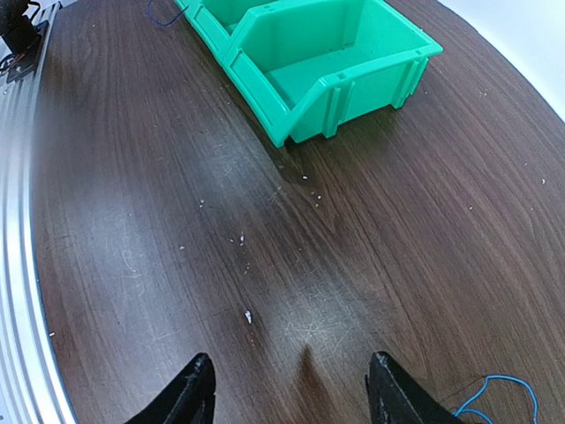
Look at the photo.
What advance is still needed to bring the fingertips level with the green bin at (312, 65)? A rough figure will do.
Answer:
Approximately 290 mm.
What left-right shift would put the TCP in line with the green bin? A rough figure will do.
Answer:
Right by 27 mm.
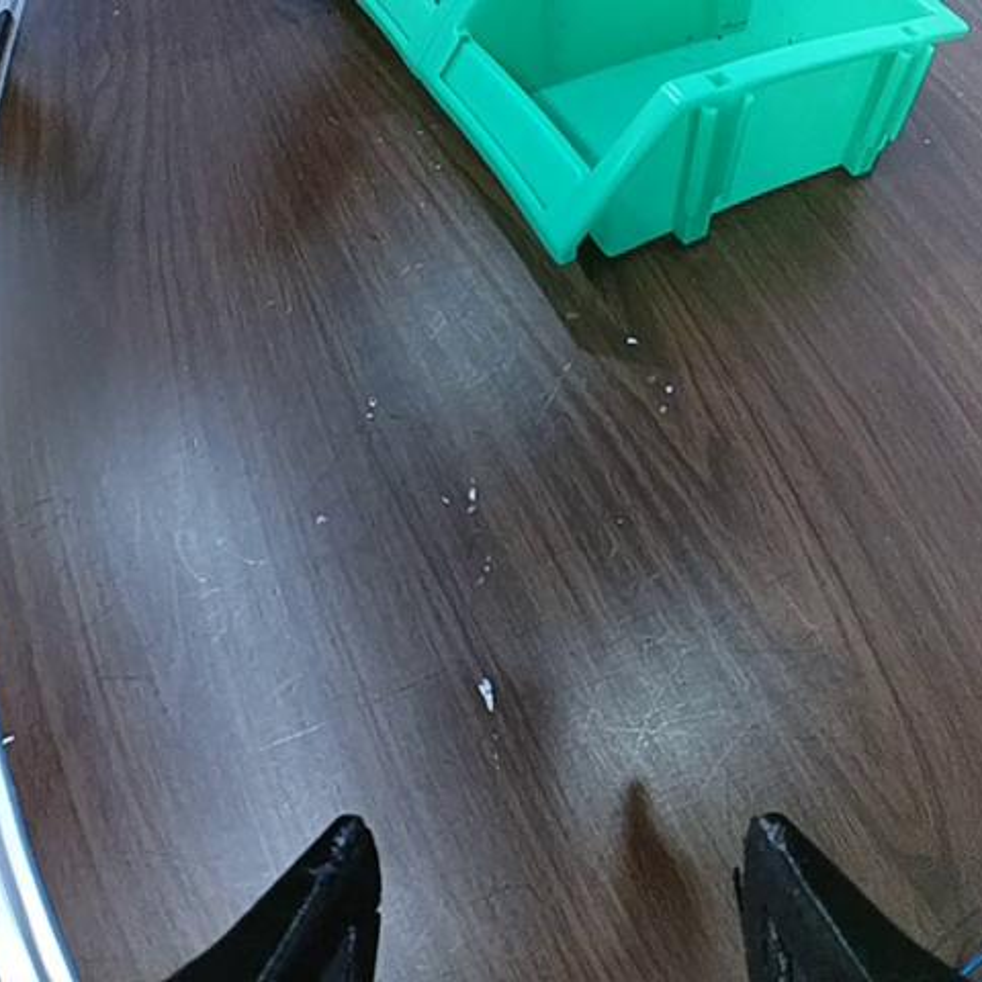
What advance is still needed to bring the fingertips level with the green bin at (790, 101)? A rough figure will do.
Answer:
Approximately 167 mm.
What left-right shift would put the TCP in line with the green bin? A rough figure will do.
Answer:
Right by 78 mm.
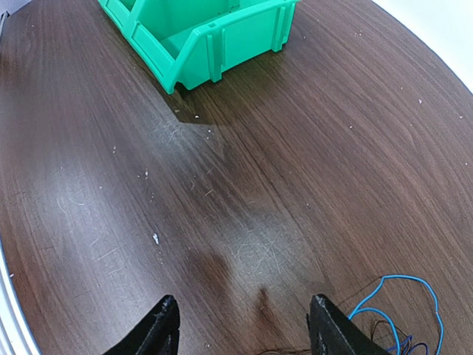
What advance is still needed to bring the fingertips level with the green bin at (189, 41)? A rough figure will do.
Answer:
Approximately 160 mm.
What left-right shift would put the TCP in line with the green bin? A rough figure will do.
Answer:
Left by 46 mm.
